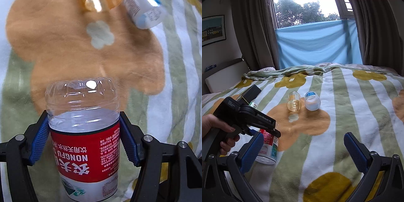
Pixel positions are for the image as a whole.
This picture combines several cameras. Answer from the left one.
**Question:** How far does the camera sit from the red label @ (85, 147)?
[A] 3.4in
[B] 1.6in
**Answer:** [A]

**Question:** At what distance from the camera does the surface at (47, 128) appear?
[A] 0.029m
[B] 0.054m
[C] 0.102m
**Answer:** [C]

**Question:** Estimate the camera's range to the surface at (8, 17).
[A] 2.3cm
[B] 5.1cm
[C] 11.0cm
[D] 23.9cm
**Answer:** [C]

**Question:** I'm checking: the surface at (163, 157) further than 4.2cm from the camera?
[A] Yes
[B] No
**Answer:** [A]

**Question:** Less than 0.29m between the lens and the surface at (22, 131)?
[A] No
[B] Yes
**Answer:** [B]

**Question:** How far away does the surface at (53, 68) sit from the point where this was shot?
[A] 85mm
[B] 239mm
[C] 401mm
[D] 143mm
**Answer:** [D]

